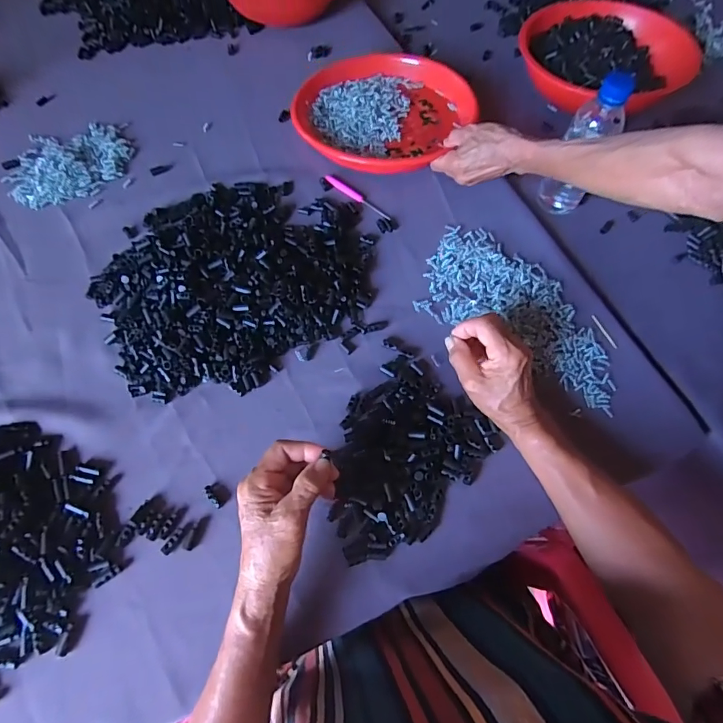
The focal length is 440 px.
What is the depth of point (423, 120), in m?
0.60
